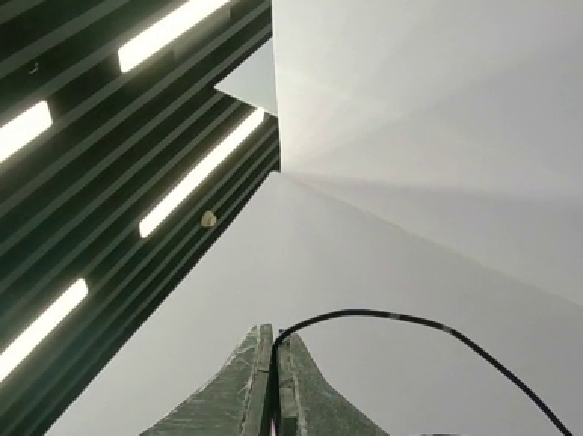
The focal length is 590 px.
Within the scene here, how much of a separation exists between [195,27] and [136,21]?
477 millimetres

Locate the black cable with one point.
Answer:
[414,320]

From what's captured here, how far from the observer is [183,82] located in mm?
2935

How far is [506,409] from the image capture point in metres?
0.794

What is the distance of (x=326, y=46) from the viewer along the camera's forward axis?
2.628 feet

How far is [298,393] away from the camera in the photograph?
9.5cm

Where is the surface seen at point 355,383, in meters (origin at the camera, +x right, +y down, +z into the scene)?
(0.089, 0.231, 0.809)

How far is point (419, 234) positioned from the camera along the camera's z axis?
100.8 centimetres

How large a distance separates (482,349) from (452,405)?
111mm

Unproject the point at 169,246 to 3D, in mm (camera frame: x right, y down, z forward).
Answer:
(-688, 165, 3339)

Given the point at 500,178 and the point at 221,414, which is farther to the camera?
the point at 500,178

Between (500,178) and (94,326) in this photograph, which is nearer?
(500,178)

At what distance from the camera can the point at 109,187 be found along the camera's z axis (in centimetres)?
267.2

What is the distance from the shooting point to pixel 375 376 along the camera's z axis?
2.687 ft

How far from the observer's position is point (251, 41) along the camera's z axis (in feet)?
11.166

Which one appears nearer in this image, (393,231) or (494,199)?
(494,199)

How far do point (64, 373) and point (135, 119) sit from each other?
4.201ft

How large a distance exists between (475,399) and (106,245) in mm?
2313
